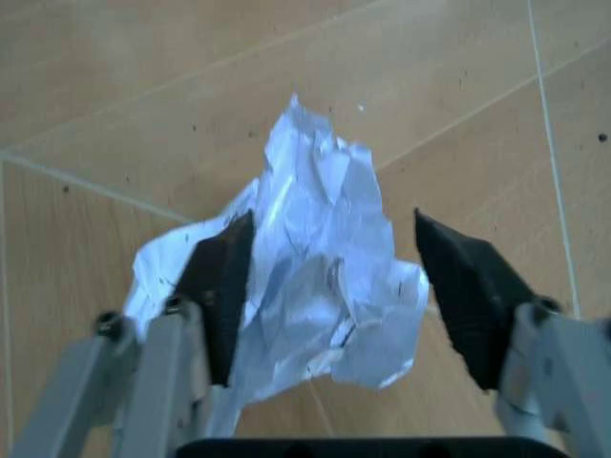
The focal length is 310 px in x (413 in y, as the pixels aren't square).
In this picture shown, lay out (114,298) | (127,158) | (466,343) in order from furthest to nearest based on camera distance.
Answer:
(127,158) > (114,298) > (466,343)

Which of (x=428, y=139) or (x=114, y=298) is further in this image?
(x=428, y=139)

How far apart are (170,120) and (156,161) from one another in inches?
1.32

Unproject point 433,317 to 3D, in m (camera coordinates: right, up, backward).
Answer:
(0.082, -0.039, -0.189)

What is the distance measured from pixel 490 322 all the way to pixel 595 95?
0.308 metres

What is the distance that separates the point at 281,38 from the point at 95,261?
217 mm

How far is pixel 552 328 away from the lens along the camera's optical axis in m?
0.073

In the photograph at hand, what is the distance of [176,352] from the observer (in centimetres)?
7.3

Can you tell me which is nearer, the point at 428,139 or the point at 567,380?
the point at 567,380

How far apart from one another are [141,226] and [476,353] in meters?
0.202

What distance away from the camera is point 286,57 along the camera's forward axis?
0.942ft

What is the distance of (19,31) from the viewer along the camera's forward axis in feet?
0.961

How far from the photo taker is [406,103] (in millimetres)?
266

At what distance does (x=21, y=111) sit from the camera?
251 millimetres

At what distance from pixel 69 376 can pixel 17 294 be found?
165mm

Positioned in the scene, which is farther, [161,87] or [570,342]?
[161,87]

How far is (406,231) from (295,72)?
0.149 metres

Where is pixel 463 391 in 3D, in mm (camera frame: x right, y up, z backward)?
(92, -67, -173)

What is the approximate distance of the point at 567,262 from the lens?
20.7 cm

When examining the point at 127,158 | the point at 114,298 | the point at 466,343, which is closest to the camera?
the point at 466,343

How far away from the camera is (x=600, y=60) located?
0.979 feet

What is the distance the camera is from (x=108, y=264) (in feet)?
0.647

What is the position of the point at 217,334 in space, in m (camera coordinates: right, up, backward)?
(-0.024, -0.022, -0.087)
